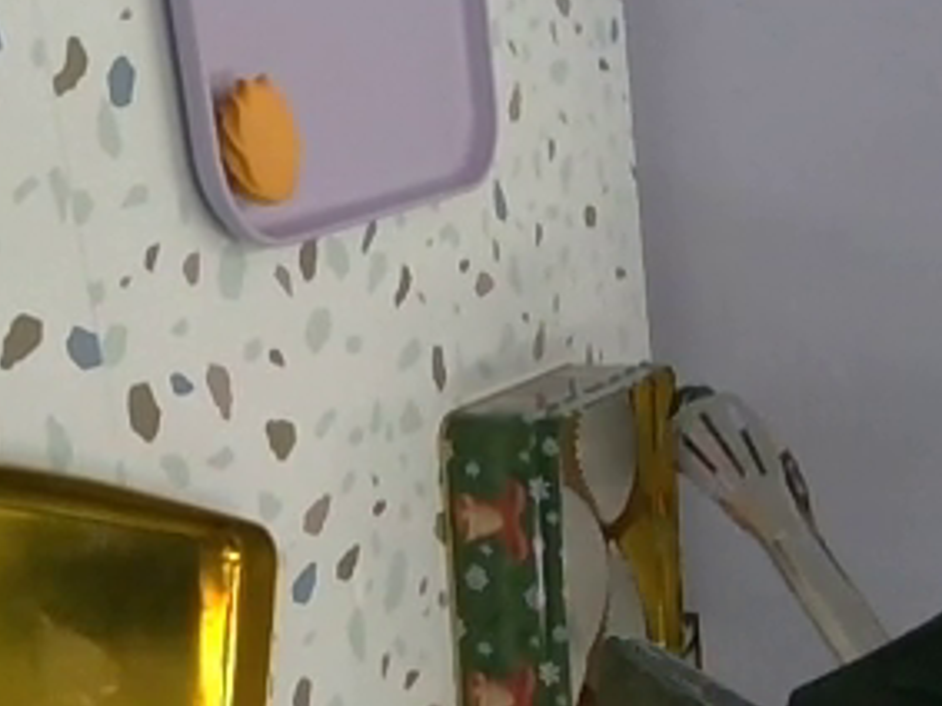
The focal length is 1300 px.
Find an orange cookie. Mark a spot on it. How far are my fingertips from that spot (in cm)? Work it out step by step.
Where the fingertips would meet: pixel (215, 658), depth ~ 14.8 cm
Orange cookie: pixel (254, 124), depth ~ 41.5 cm
Forward = object depth - fingertip depth = 41.5 - 14.8 = 26.7 cm
Right of the fingertips ~ -0.2 cm
Down from the fingertips ~ -12.6 cm
Total distance = sqrt(forward**2 + right**2 + down**2) = sqrt(26.7**2 + (-0.2)**2 + (-12.6)**2) = 29.5 cm
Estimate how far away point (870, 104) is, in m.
0.745
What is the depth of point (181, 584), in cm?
41.2
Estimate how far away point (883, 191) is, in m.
0.755
